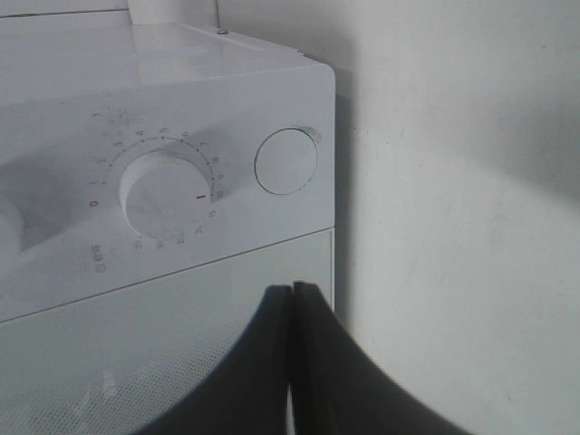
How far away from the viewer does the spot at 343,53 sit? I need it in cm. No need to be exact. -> 25 cm
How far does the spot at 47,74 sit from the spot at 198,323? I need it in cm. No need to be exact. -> 15 cm
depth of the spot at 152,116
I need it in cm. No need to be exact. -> 19 cm
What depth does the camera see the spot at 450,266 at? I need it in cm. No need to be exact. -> 20 cm
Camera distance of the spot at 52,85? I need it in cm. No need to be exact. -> 19 cm
